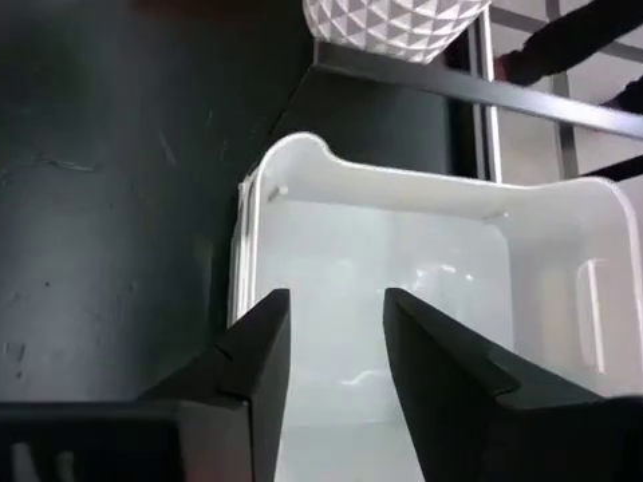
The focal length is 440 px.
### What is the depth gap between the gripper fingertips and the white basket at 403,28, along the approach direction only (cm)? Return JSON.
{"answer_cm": 22.9}

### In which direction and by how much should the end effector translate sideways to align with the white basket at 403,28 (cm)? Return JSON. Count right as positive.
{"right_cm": 5.6}

